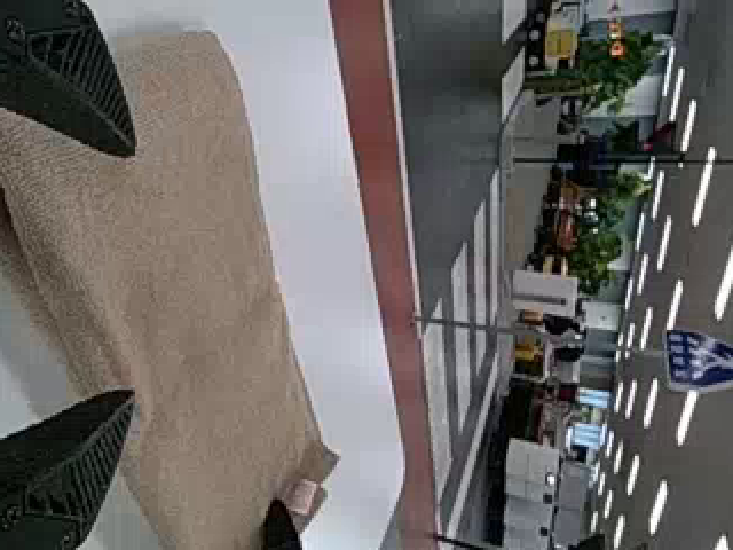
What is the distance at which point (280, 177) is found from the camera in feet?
1.334

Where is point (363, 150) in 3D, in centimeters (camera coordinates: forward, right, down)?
(267.0, -2.4, -67.1)

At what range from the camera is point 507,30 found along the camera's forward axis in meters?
6.258

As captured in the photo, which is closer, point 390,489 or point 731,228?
point 390,489

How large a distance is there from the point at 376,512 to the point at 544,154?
709.8cm

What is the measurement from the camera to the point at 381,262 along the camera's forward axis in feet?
10.010

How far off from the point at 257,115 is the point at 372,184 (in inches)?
97.90

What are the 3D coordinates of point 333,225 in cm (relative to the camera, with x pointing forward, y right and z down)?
(50.2, -3.5, -5.0)

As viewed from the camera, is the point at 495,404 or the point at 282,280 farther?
the point at 495,404

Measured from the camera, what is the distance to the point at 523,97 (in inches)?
301.17

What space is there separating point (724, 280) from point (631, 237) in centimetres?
644.7

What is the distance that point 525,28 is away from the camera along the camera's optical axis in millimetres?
7657

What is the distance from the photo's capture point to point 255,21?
35.5cm

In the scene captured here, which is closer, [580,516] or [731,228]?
[731,228]

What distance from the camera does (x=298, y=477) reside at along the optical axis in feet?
1.441

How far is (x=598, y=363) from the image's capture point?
416.62 inches

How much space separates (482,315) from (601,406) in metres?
5.972
